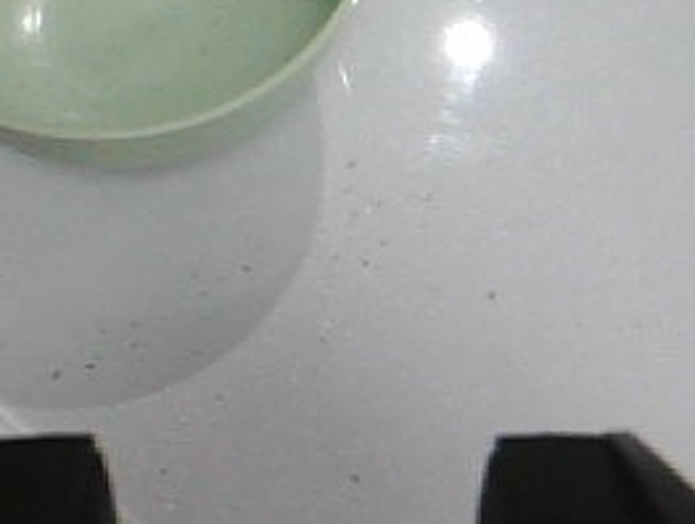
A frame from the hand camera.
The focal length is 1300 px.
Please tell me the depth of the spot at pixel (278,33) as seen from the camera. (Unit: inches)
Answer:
14.0 inches.
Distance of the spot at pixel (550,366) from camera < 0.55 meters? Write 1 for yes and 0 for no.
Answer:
1
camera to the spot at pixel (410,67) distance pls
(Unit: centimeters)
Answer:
37.6 centimeters.
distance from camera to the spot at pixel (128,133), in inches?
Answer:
11.4 inches.
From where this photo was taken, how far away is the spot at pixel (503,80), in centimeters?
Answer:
37.6 centimeters.
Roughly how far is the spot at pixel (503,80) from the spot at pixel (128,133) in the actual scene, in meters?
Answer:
0.130 meters.
